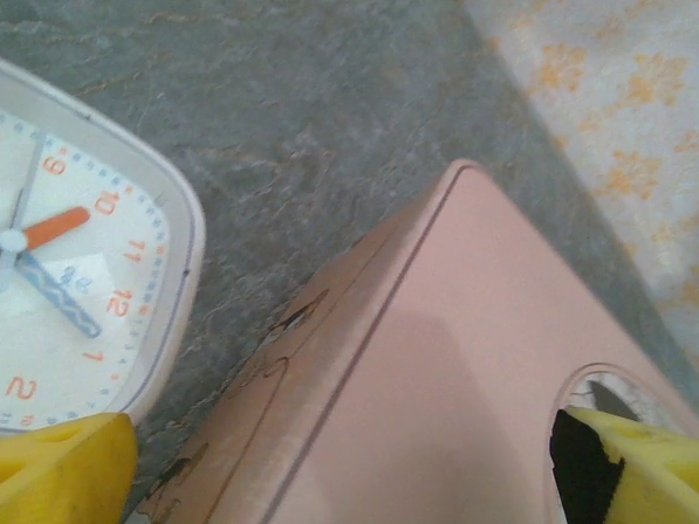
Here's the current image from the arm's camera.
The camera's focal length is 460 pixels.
**Question:** If I'm looking through this camera, how far away is the white clock at pixel [49, 285]?
**Answer:** 109 mm.

**Question:** Which one is more in the foreground, the spot at [665, 110] or the spot at [372, 335]?
**Answer:** The spot at [372, 335].

**Question:** Estimate depth: the tin at pixel [436, 391].
**Answer:** 103 mm.

**Question:** Who is nearer to the camera, the spot at [267, 64] or the spot at [446, 371]?
**Answer:** The spot at [446, 371].

**Question:** Who is nearer to the camera, the spot at [615, 125] or the spot at [487, 342]?
**Answer:** The spot at [487, 342].

**Question:** Looking at this photo, what's the depth of the spot at [433, 92]?
**Answer:** 364 mm.

